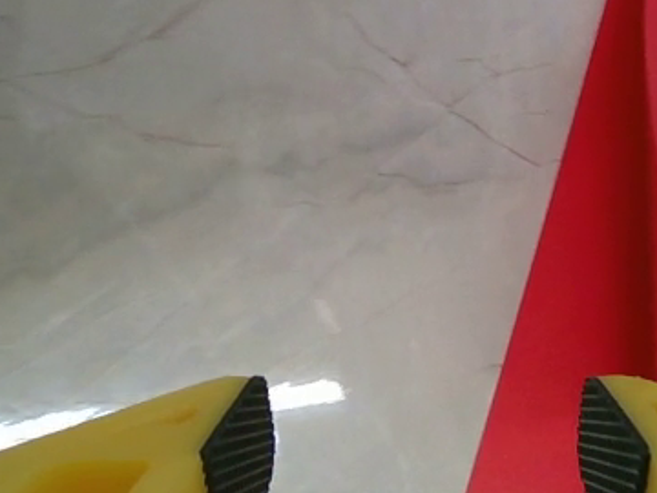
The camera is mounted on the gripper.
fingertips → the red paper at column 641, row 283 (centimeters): 12.3
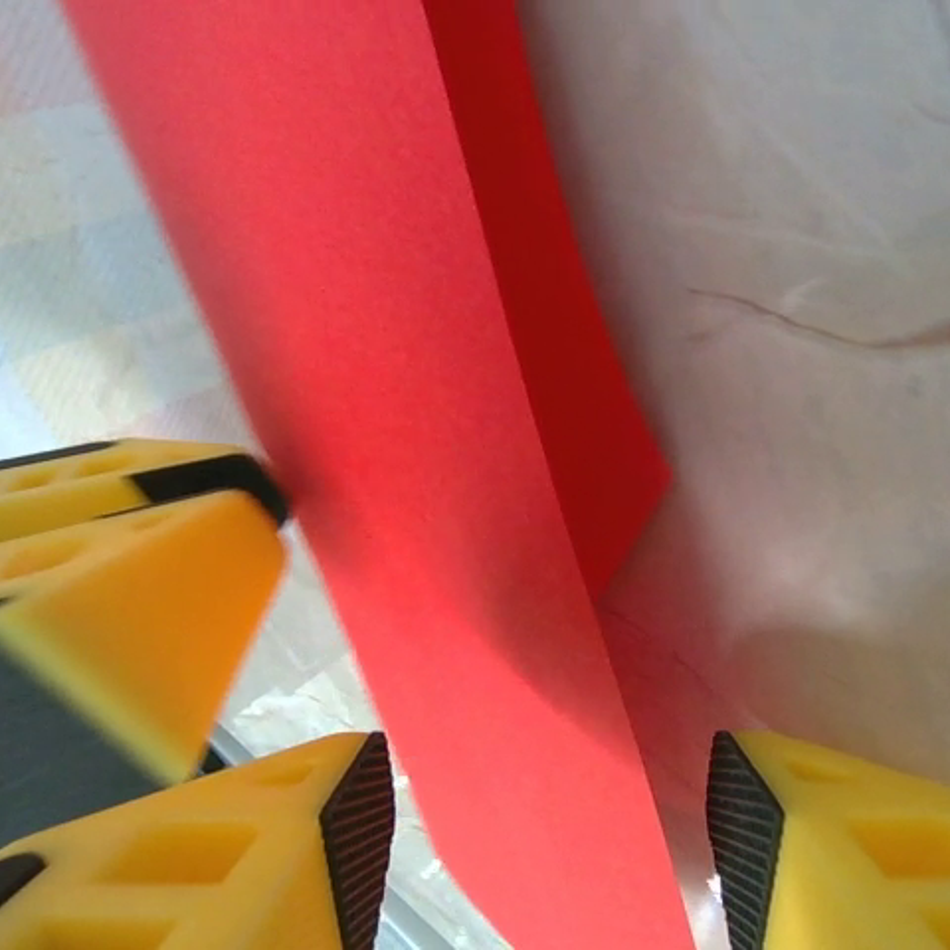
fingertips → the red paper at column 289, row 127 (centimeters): 8.6
